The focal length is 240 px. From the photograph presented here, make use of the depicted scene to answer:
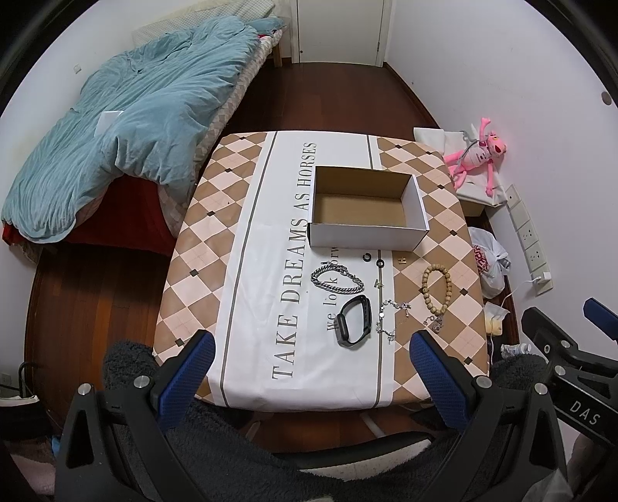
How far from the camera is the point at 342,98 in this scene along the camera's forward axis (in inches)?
55.55

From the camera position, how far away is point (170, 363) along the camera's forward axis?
78mm

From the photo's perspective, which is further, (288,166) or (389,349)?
(288,166)

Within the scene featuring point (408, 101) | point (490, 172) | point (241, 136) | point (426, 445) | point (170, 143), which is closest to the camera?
point (426, 445)

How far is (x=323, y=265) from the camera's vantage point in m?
0.376

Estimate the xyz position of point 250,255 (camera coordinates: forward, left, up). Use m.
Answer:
(0.384, 0.100, 0.013)

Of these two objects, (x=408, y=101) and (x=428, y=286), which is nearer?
(x=428, y=286)

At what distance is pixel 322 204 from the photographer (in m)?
0.425

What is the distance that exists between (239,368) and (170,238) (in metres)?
0.454

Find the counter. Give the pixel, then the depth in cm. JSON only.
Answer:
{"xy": [240, 270], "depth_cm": 37.3}

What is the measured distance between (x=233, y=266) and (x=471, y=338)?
420 millimetres

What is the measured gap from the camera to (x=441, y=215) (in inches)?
16.49

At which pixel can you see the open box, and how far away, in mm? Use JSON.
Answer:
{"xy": [367, 205], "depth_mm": 424}

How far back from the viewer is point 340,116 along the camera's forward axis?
1.291 m

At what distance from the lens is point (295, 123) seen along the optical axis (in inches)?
49.41

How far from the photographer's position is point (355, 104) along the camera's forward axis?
1373 mm

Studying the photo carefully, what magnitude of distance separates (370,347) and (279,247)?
0.702 feet

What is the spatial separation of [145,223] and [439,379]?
71.3 centimetres

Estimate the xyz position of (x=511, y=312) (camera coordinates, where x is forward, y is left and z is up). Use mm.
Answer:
(689, -821, -203)
